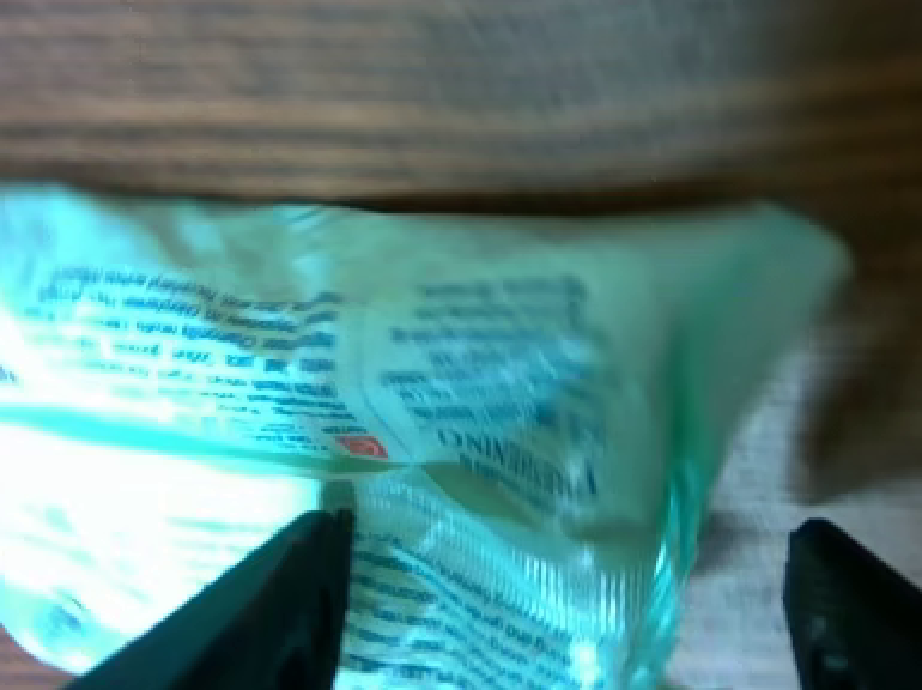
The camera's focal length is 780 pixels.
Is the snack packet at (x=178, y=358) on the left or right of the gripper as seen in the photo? left
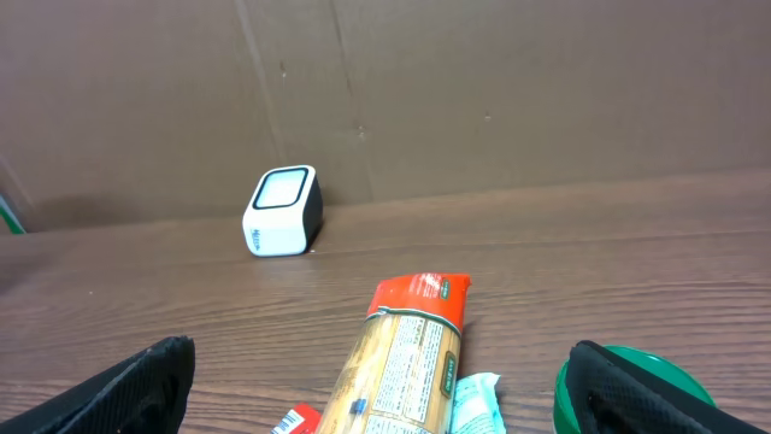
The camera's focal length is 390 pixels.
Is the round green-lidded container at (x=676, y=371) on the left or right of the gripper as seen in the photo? right
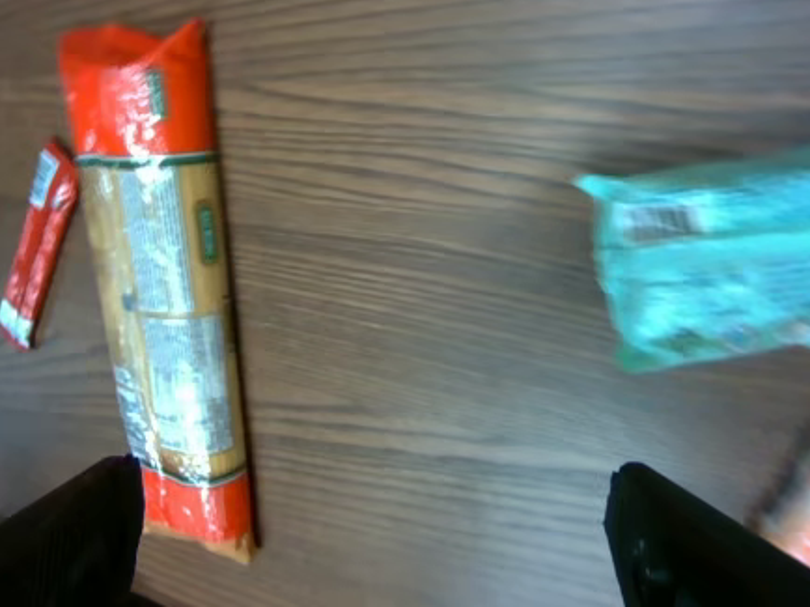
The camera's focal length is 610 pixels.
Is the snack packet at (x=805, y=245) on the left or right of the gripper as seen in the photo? right
